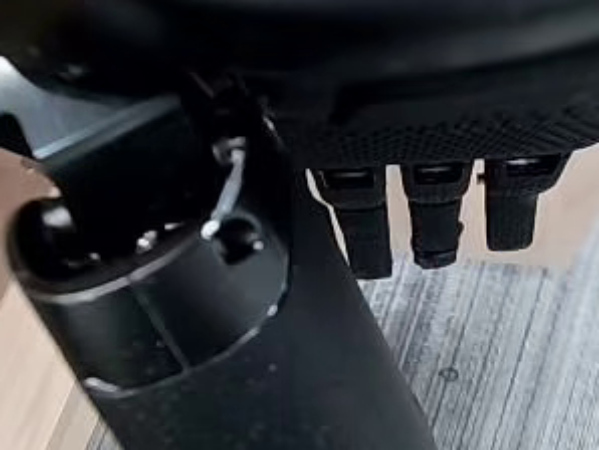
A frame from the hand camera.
The spot at pixel x=425, y=408 lies at roughly sixty-one centimetres from the camera.
The distance between the camera and the spot at pixel x=507, y=244 comes out to fourteen centimetres.
The spot at pixel x=318, y=310 lies at a distance from the spot at pixel x=425, y=408 of about fifty-eight centimetres.
From the viewpoint of this photo, the spot at pixel x=119, y=422 is seven centimetres away.
The spot at pixel x=318, y=310 sits eight centimetres from the camera.
The distance between the lens and the spot at pixel x=507, y=113 is seven centimetres.
